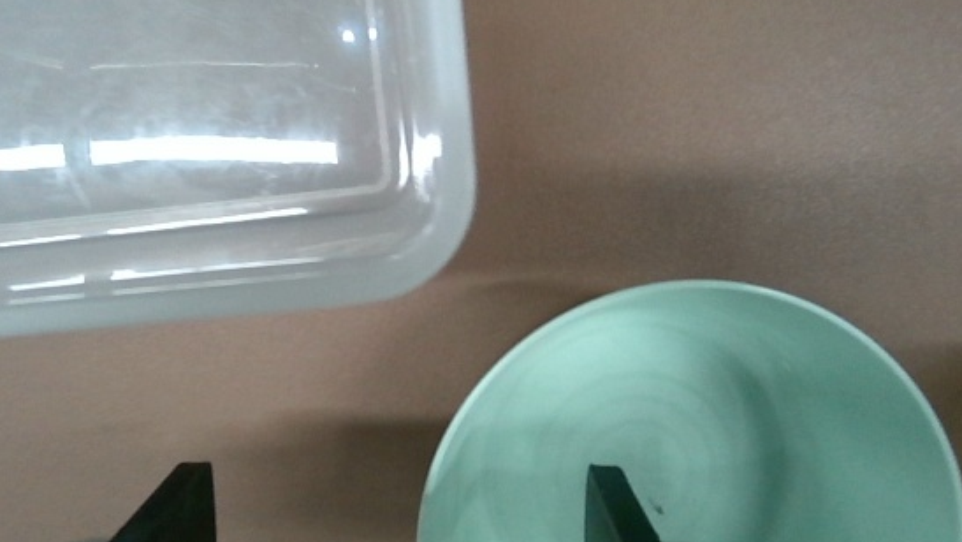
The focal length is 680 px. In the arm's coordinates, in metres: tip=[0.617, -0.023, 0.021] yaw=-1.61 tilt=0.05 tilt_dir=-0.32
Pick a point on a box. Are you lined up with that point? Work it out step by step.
Box: at (431, 201)
Going straight down, the gripper lands at: (403, 471)
Gap right in the image ≈ 0.009 m
Gap up in the image ≈ 0.071 m
Image right, in the arm's axes = (cos(yaw), sin(yaw)) = (cos(-1.61), sin(-1.61)) = (-0.039, -0.999)
Image up, in the arm's axes = (-sin(yaw), cos(yaw)) = (0.999, -0.039)
Move = gap right * image right + gap up * image up = 0.009 * (-0.039, -0.999) + 0.071 * (0.999, -0.039) = (0.071, -0.012) m
Target = tip + move = (0.617, -0.023) + (0.071, -0.012) = (0.688, -0.035) m
Distance to move = sqrt(0.071^2 + (-0.012)^2) = 0.072 m
Lined up (within 0.02 m)? 0.072 >= 0.02, so no
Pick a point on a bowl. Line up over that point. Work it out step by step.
Bowl: at (751, 421)
Going straight down, the gripper lands at: (403, 471)
Gap right in the image ≈ 0.097 m
Gap up in the image ≈ 0.013 m
Image right, in the arm's axes = (cos(yaw), sin(yaw)) = (cos(-1.61), sin(-1.61)) = (-0.039, -0.999)
Image up, in the arm's axes = (-sin(yaw), cos(yaw)) = (0.999, -0.039)
Move = gap right * image right + gap up * image up = 0.097 * (-0.039, -0.999) + 0.013 * (0.999, -0.039) = (0.009, -0.097) m
Target = tip + move = (0.617, -0.023) + (0.009, -0.097) = (0.626, -0.120) m
Distance to move = sqrt(0.009^2 + (-0.097)^2) = 0.097 m
Lined up already (within 0.02 m)? 0.097 >= 0.02, so no
